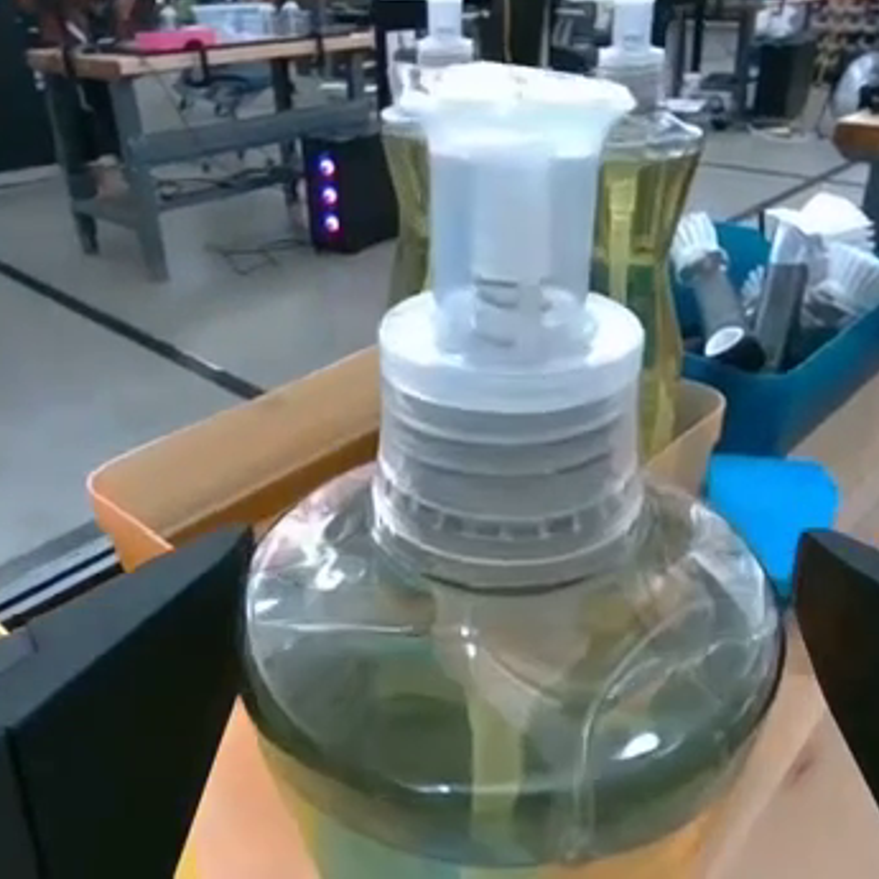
Camera's-eye view: which sideways move, left or right, would risk hitting the blue sponge @ x=775, y=495?

Right

If you listed the objects in the order a Hebrew reader scans a line, which comes first, the soap bottle @ x=515, y=645 or the blue sponge @ x=775, y=495?

The blue sponge

If this scene were split into depth-ordered layers for compositing, would the layer for the blue sponge @ x=775, y=495 sit below the layer for the soap bottle @ x=515, y=645?

Yes

